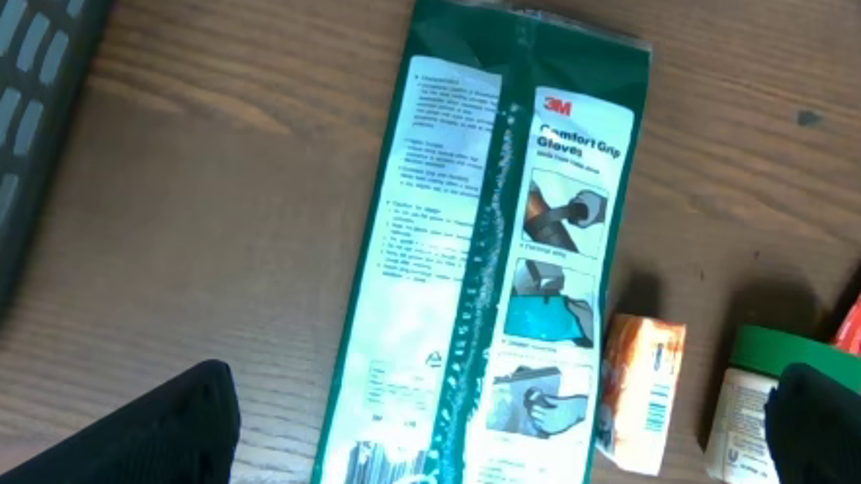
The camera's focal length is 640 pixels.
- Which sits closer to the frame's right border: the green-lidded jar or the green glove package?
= the green-lidded jar
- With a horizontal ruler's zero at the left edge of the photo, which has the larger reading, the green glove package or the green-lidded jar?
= the green-lidded jar
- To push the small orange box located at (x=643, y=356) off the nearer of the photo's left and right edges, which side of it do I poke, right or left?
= left
